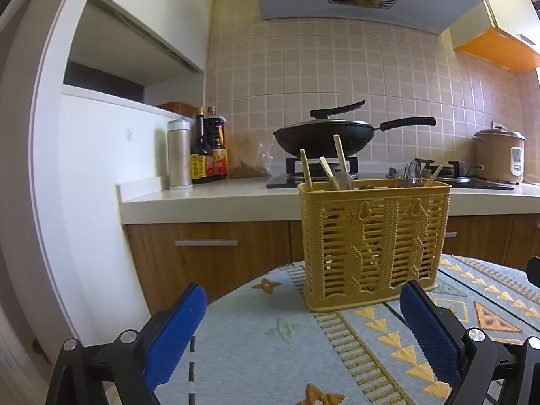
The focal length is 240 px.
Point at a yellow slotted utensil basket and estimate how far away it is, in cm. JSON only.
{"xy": [373, 245], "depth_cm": 25.9}
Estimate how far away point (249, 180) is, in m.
0.771
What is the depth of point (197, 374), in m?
0.175
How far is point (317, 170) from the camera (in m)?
0.697
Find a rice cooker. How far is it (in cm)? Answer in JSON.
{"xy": [499, 157], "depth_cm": 77.4}
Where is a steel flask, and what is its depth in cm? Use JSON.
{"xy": [179, 155], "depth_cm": 60.2}
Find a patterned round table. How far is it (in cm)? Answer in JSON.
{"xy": [264, 370], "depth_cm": 18.9}
